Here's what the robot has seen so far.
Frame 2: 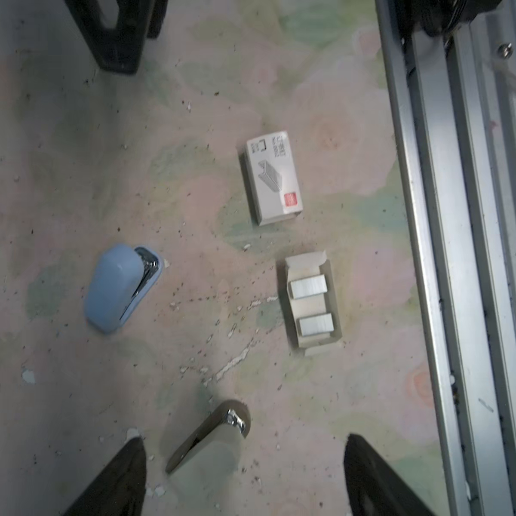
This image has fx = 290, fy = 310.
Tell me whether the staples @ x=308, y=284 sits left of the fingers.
No
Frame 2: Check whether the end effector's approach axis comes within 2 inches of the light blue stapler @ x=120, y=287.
No
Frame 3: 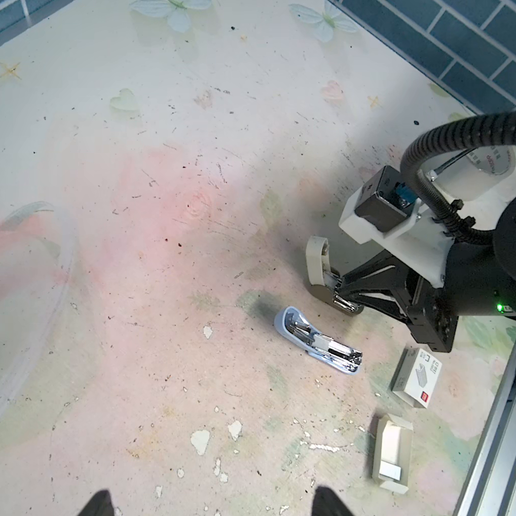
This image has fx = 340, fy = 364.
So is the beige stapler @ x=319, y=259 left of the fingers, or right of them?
Right
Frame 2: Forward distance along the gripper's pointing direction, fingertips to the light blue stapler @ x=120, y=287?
4.1 inches
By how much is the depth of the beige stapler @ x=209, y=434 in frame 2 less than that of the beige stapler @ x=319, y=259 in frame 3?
5.5 inches
